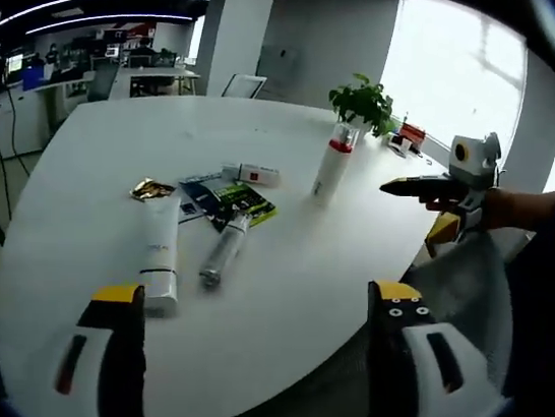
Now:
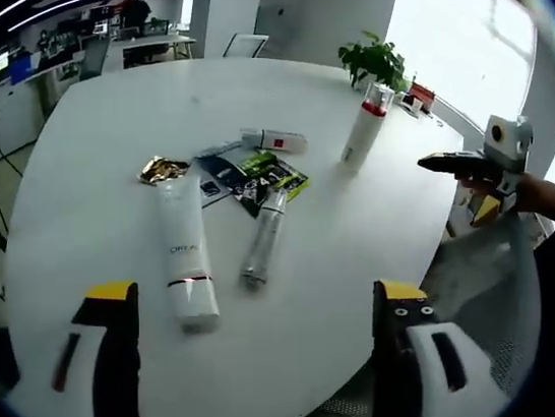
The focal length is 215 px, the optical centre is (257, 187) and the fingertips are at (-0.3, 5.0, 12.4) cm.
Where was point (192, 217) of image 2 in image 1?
[168, 229]
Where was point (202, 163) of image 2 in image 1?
[185, 188]
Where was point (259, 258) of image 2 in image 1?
[217, 264]
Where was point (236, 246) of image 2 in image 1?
[202, 255]
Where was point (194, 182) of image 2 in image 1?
[175, 202]
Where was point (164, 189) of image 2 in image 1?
[149, 205]
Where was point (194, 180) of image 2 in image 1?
[176, 200]
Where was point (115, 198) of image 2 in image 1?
[108, 208]
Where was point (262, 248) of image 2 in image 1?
[221, 256]
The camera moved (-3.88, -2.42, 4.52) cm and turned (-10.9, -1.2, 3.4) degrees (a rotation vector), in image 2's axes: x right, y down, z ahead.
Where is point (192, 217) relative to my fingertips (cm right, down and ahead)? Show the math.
Same point in image 1: (168, 229)
Lens distortion: too large to triangulate
Estimated depth ≈ 22.4 cm
Right of the camera ≈ -7.0 cm
Down from the camera ≈ 3.3 cm
Offset = (right, down, depth) - fingertips = (-7.0, 3.3, 22.4) - (-0.3, 5.0, 12.4) = (-6.7, -1.7, 10.0) cm
Is that point where the fingertips would close? no
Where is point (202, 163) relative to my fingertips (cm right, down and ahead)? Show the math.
Same point in image 1: (185, 188)
Lens distortion: too large to triangulate
Estimated depth ≈ 31.9 cm
Right of the camera ≈ -8.3 cm
Down from the camera ≈ -3.7 cm
Offset = (right, down, depth) - fingertips = (-8.3, -3.7, 31.9) - (-0.3, 5.0, 12.4) = (-8.0, -8.7, 19.5) cm
Is that point where the fingertips would close? no
